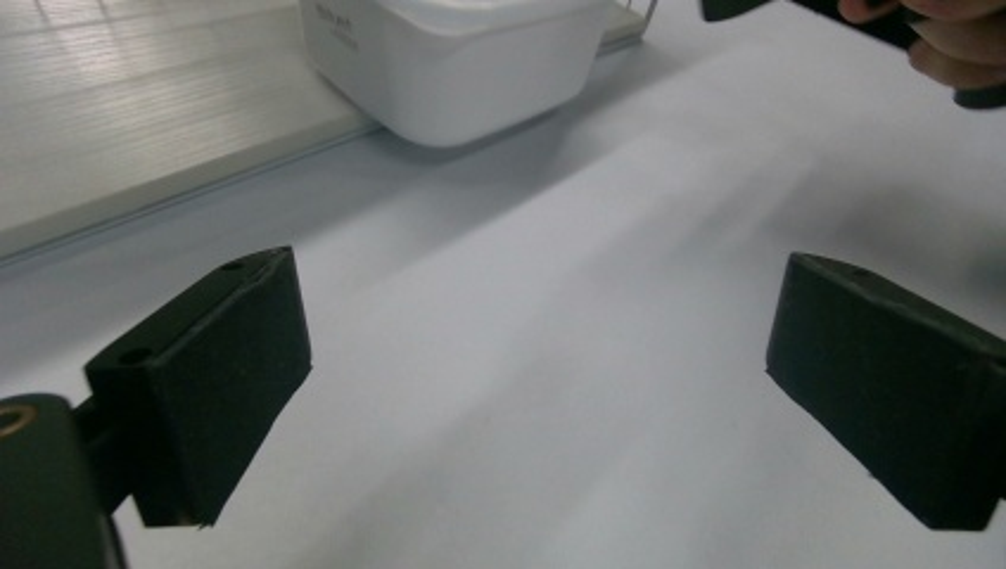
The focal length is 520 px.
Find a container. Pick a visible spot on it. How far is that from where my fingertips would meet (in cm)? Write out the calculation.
Where the fingertips would meet: at (549, 293), depth: about 11.2 cm
Container: at (451, 60), depth: about 18.1 cm
Forward = object depth - fingertip depth = 18.1 - 11.2 = 6.9 cm
Right of the fingertips: about -2.8 cm
Down from the fingertips: about -8.1 cm
Distance = sqrt(forward^2 + right^2 + down^2) = sqrt(6.9^2 + (-2.8)^2 + (-8.1)^2) = 11.0 cm
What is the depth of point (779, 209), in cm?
26.8
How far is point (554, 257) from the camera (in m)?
0.21
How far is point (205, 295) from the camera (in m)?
0.07
